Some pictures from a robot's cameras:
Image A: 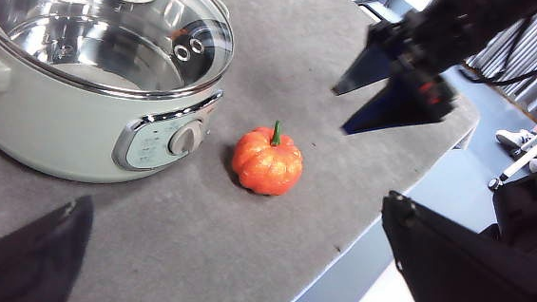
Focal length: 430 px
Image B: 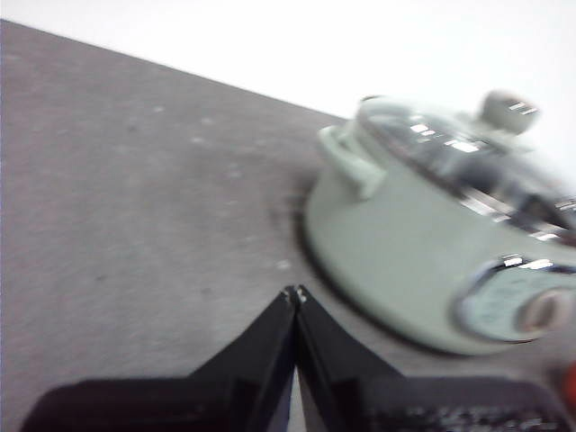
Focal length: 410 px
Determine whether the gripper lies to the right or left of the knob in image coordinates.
left
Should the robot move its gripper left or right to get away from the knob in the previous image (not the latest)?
right
